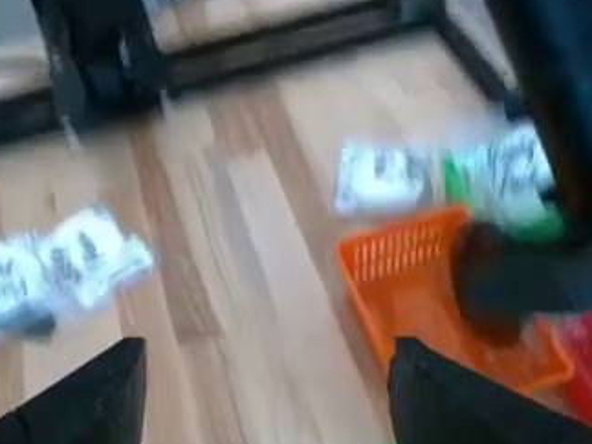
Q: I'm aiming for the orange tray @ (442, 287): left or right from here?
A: Pretty sure it's right.
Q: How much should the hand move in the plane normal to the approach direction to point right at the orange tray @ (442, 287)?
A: Shift 17.9 cm to the right and 13.6 cm down.
